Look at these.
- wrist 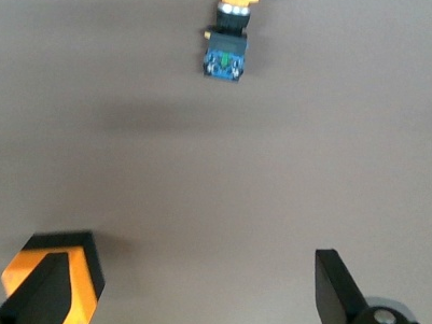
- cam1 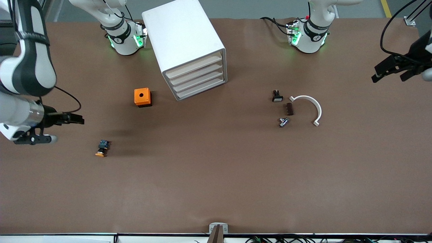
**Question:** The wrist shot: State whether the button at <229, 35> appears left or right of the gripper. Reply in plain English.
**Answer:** Relative to the end effector, the button at <229, 35> falls on the right.

